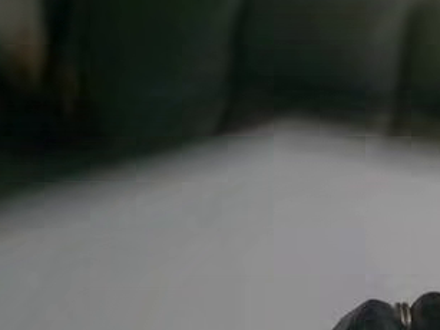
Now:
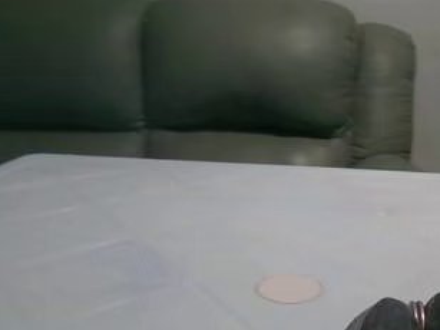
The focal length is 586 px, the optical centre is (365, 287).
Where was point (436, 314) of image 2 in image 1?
on the gripper
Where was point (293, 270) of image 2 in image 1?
out of view
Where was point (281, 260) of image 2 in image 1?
out of view
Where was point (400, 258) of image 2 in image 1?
out of view
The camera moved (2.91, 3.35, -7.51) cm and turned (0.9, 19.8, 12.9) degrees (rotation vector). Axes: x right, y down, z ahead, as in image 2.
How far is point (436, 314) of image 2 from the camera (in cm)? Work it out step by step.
In image 1: it moves with the camera, so can't triangulate
Depth ≈ 8.8 cm
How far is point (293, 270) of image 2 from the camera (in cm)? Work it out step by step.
In image 1: out of view, so can't triangulate
Depth ≈ 45.5 cm
